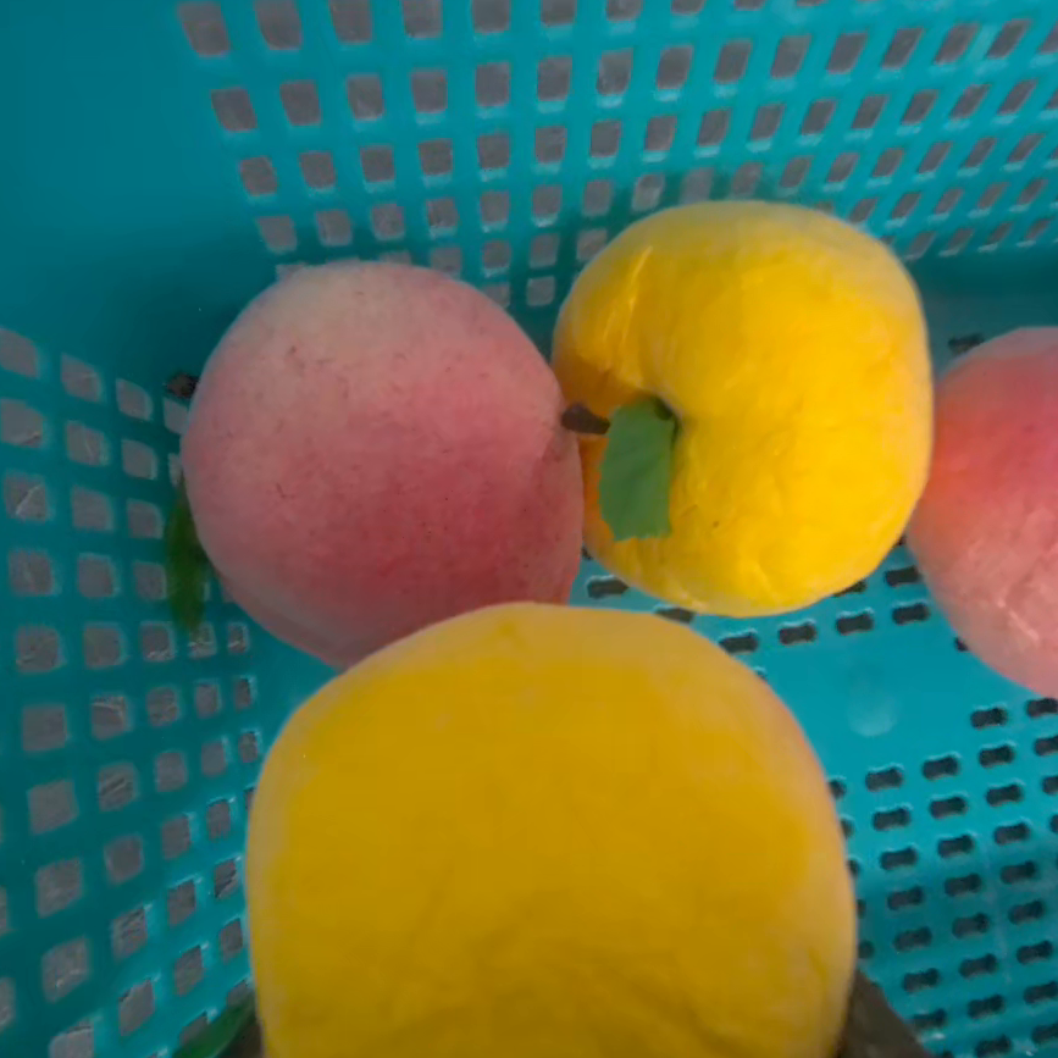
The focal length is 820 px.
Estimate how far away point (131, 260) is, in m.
0.150
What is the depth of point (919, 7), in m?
0.138
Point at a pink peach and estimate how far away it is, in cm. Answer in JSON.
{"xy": [381, 459], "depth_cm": 12.9}
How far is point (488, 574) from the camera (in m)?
0.141
